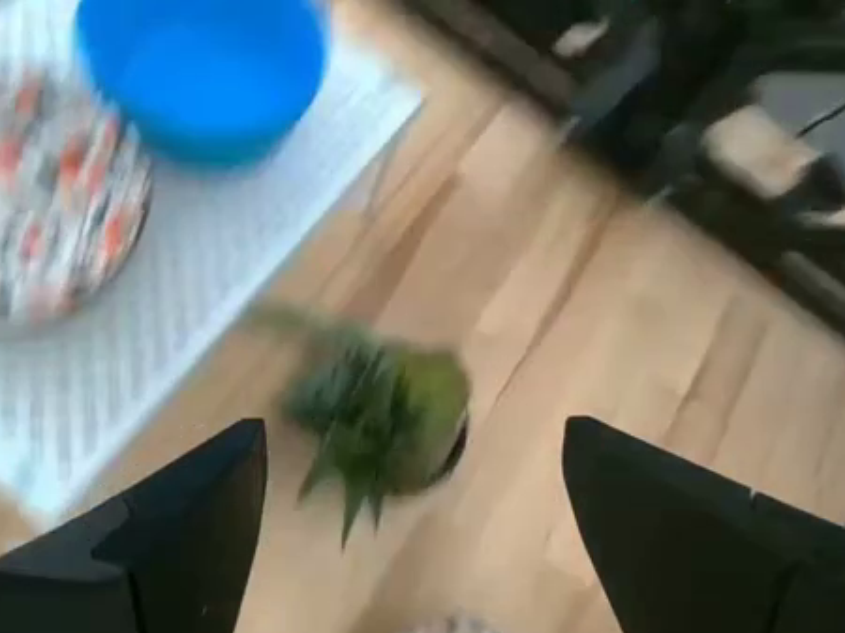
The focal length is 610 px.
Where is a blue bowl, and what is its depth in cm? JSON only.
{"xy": [203, 64], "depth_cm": 33.4}
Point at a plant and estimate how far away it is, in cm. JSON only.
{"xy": [374, 397], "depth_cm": 35.9}
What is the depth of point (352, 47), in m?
0.385
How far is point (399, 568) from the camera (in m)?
0.428
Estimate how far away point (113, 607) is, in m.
0.054
